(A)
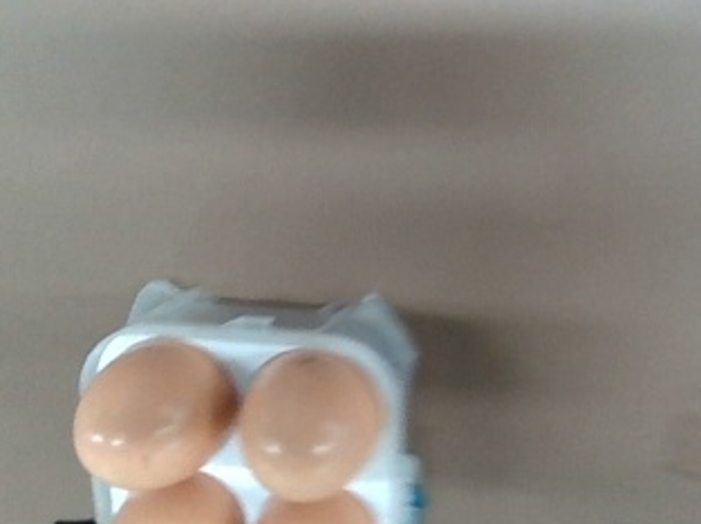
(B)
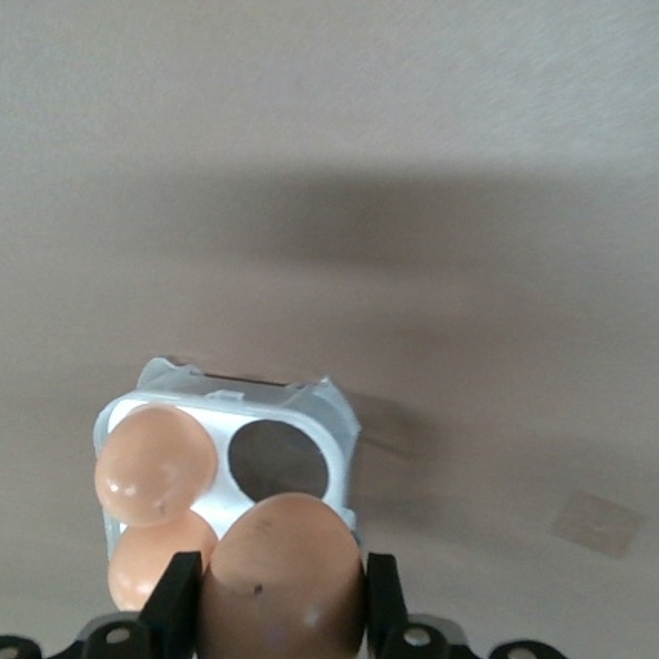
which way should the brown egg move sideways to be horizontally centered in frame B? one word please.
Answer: right
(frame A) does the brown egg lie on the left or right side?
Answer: left
